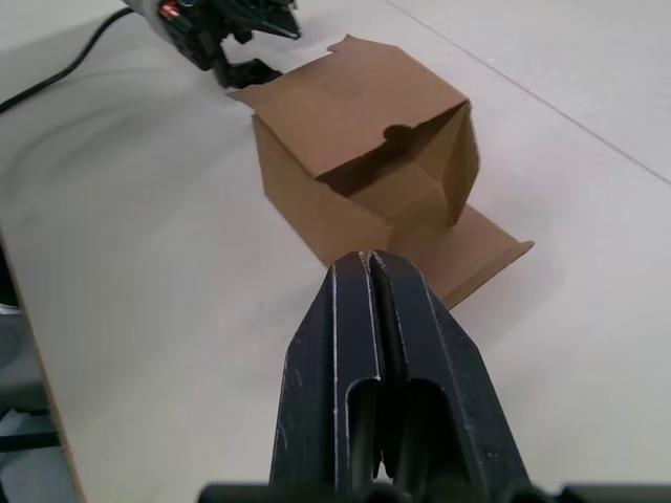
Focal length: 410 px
(1) Along the viewing direction, how far away is the spot at pixel [462, 290]?
Solution: About 22.5 cm
(2) Under 10 cm from the camera, the spot at pixel [360, 133]?
Solution: No
(3) Could you work out the distance between the spot at pixel [473, 284] and the spot at pixel [360, 133]?
Solution: About 10.1 cm
(4) Measure how much further back the spot at pixel [203, 88] is relative to the spot at pixel [393, 72].
Solution: About 10.9 cm
(5) What distance separates the spot at pixel [473, 284] from the camera?
Solution: About 22.6 cm
(6) Find the distance between the spot at pixel [391, 102] and the camera.
Solution: About 21.7 cm
(7) how far away is the spot at pixel [33, 153] from the camera in this shot
Solution: About 31.0 cm
